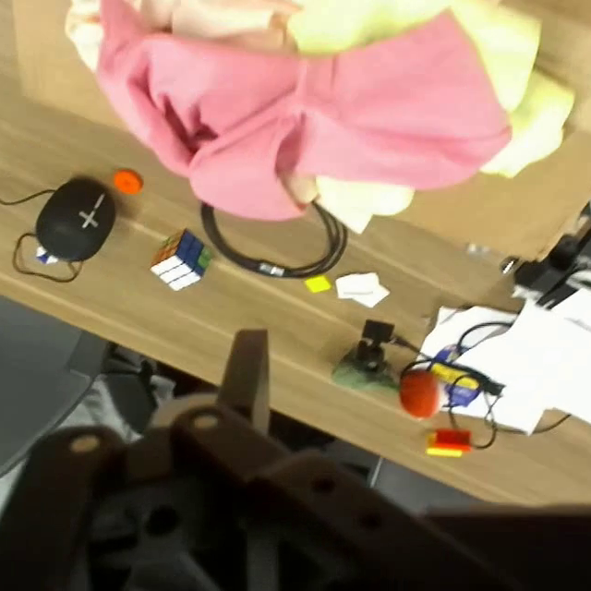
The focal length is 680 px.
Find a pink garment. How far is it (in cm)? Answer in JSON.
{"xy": [380, 114], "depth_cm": 40.2}
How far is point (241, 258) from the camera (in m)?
1.039
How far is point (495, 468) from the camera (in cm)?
135.3
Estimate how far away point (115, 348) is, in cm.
159.9
